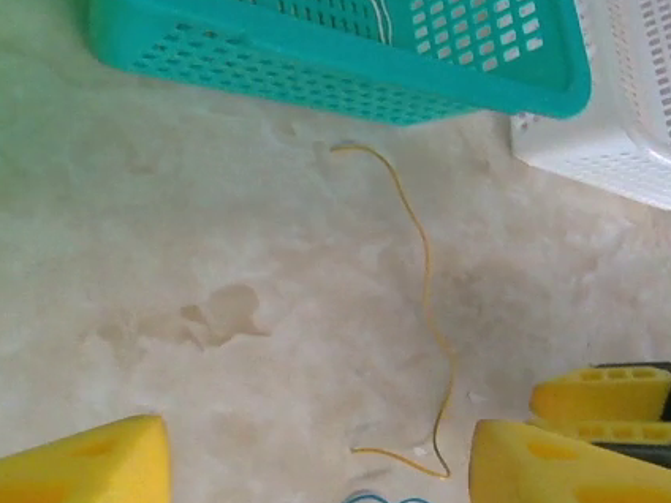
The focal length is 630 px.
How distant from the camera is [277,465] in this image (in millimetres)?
284

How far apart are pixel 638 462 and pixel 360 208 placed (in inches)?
10.89

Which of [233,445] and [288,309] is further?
[288,309]

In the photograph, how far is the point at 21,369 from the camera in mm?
235

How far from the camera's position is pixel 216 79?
29.0cm

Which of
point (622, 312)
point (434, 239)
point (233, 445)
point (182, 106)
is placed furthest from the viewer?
point (622, 312)

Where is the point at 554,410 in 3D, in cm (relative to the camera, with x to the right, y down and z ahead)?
(10.7, 7.7, 31.0)

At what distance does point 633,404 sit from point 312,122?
21.4 centimetres

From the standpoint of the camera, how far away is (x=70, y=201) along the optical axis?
260mm

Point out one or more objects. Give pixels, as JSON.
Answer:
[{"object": "thin yellow cable", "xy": [428, 312]}]

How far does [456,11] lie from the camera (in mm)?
369

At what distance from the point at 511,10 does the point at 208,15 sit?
0.695 feet

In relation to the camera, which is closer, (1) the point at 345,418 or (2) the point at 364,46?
(2) the point at 364,46

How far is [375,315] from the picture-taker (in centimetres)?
33.7

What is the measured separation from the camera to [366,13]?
38.9 centimetres

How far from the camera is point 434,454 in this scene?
33.5 centimetres

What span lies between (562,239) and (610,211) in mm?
74

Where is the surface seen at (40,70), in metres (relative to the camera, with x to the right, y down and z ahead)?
(-0.130, -0.080, 0.266)
